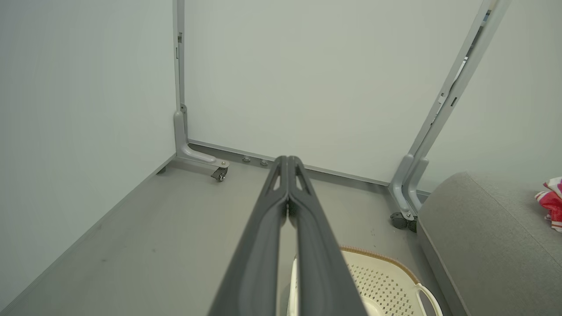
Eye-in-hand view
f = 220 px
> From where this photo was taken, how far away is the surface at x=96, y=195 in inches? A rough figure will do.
20 inches from the camera.
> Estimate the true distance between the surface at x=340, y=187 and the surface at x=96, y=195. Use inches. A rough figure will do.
About 34 inches apart.
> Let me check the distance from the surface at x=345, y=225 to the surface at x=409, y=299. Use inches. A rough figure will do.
Around 13 inches, point to point.
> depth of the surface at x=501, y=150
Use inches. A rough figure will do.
33 inches from the camera.
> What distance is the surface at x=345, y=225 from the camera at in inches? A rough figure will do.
31 inches, roughly.
